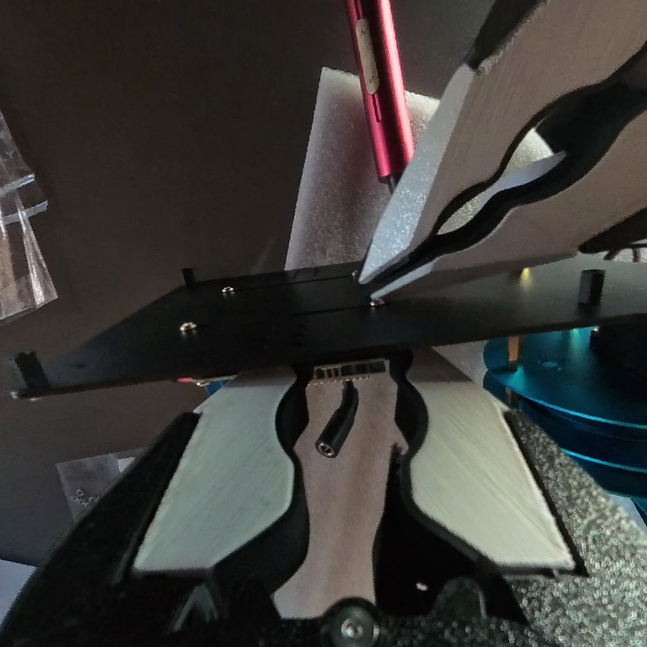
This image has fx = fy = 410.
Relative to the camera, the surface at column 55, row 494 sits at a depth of 23.7 centimetres.
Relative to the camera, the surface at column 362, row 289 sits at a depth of 16.0 centimetres.
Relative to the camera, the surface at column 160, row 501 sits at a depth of 7.2 centimetres.
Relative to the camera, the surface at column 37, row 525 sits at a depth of 23.8 centimetres.
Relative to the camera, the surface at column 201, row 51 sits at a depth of 22.1 centimetres.
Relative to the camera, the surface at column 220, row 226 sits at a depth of 22.8 centimetres.
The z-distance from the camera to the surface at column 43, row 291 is 22.7 centimetres.
